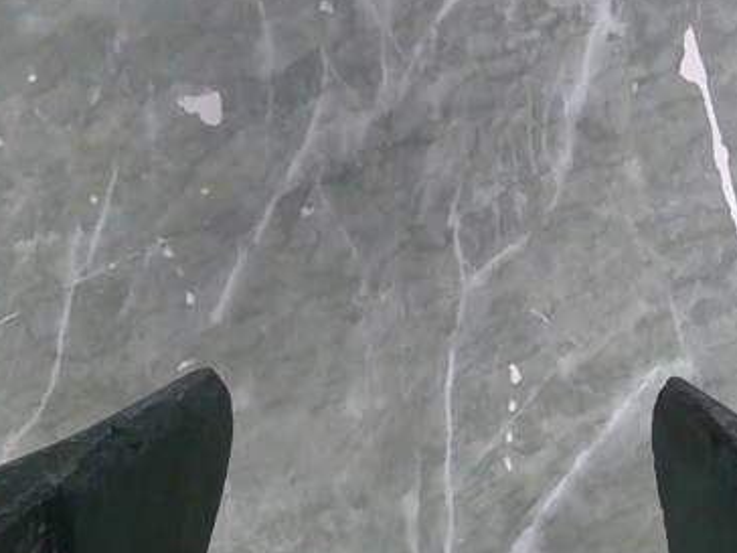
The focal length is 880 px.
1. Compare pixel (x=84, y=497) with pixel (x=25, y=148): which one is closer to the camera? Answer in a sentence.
Pixel (x=84, y=497) is in front.
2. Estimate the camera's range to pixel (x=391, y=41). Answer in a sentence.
It's roughly 30.2 centimetres from the lens.
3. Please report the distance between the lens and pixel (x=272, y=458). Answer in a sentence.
That's 28.6 centimetres.
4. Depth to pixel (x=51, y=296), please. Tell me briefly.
Looks like 28.0 centimetres.
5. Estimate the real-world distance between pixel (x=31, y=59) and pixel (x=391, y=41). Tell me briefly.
Approximately 11.4 centimetres.
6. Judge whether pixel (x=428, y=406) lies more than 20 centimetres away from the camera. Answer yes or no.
Yes
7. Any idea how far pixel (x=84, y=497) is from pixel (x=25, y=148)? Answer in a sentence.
The distance is about 20.9 centimetres.
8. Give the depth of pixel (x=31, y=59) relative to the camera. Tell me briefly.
28.5 centimetres.
